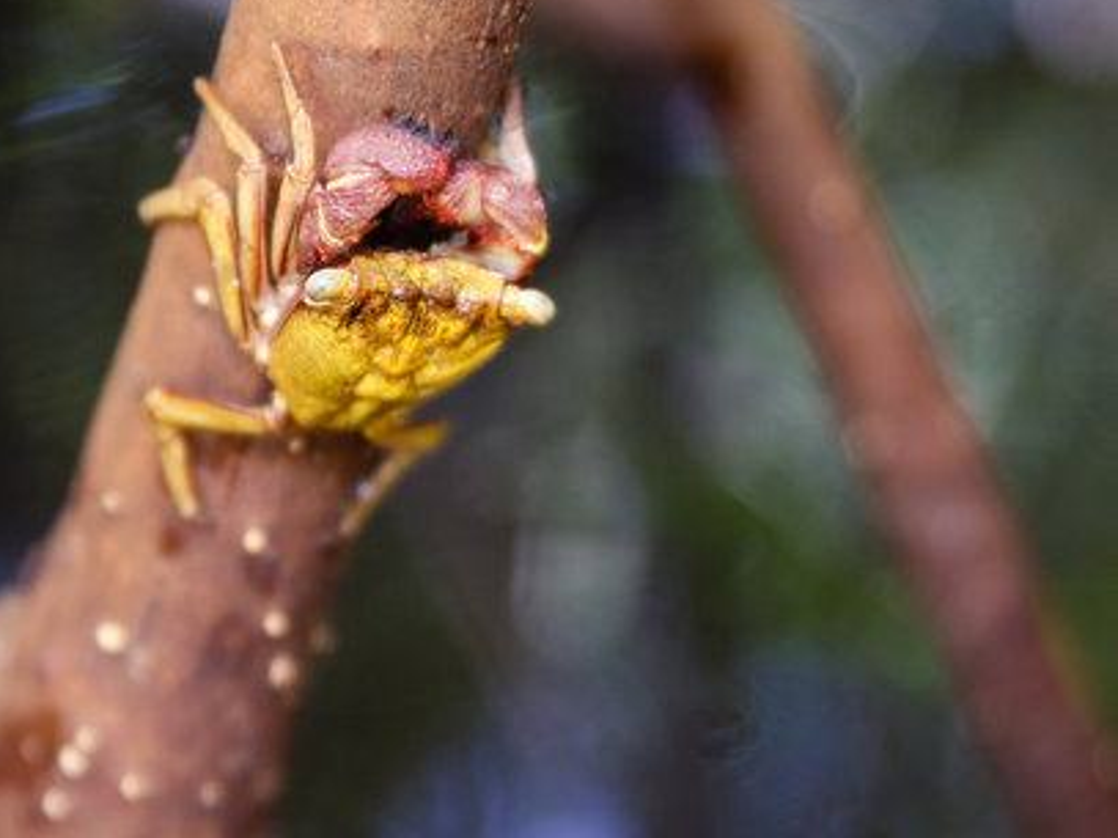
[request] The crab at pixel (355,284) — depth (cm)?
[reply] 16.5 centimetres
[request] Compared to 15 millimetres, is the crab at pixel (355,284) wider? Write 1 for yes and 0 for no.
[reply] 1
